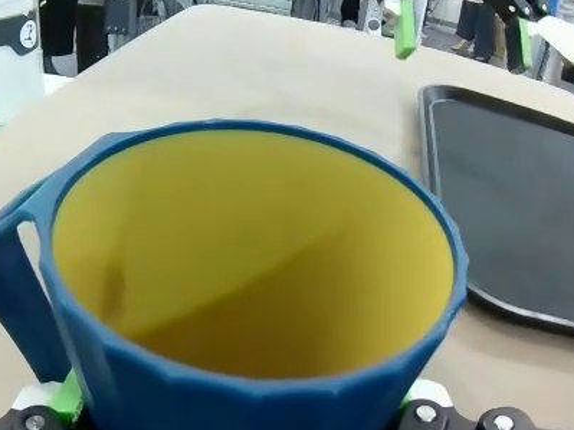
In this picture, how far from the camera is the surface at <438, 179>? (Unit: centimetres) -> roughly 38.1 cm
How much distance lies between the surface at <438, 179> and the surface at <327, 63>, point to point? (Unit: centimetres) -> roughly 24.7 cm
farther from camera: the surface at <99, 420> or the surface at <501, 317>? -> the surface at <501, 317>
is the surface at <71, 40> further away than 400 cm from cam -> no
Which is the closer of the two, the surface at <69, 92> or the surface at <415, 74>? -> the surface at <69, 92>
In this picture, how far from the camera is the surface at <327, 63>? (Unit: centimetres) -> roughly 57.1 cm
